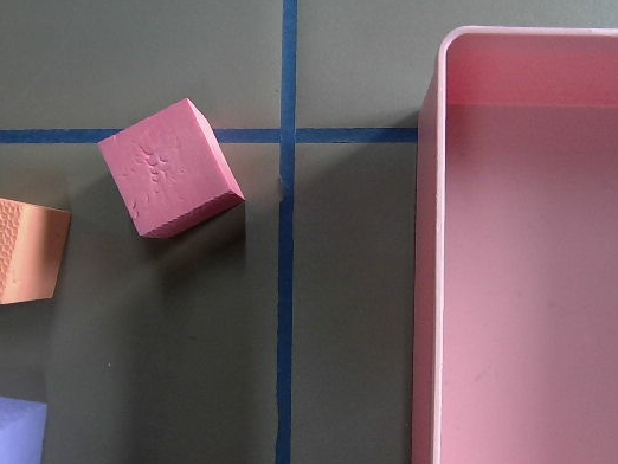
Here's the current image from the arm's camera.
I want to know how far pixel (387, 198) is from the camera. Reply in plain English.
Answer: I'd say 36.9 centimeters.
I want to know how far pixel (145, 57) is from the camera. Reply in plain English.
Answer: I'd say 37.7 centimeters.
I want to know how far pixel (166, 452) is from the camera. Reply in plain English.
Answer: I'd say 36.6 centimeters.
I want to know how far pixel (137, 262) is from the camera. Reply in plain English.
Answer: I'd say 37.1 centimeters.
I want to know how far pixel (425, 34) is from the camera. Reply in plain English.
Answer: I'd say 37.3 centimeters.
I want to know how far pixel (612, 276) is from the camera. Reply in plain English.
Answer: I'd say 36.2 centimeters.
